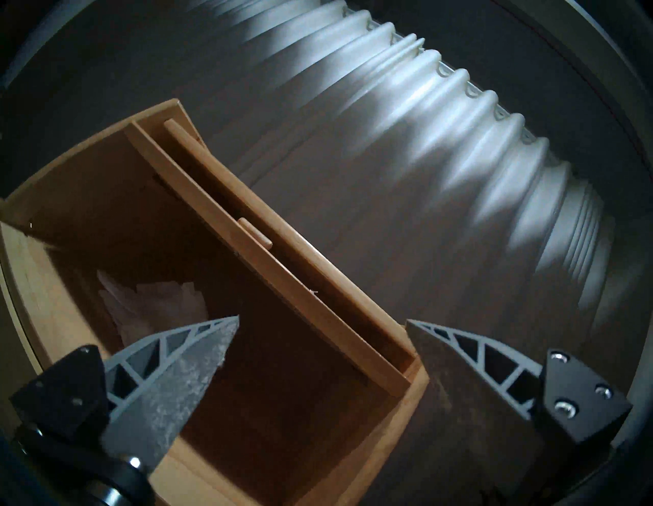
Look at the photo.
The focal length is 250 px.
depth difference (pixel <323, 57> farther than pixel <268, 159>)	7.9 inches
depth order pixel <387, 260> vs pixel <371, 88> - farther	pixel <371, 88>
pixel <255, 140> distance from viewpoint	45.7 inches
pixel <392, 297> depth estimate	40.8 inches
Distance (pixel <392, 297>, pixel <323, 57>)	55.4 inches
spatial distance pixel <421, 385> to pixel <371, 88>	60.6 inches
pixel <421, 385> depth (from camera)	7.5 inches
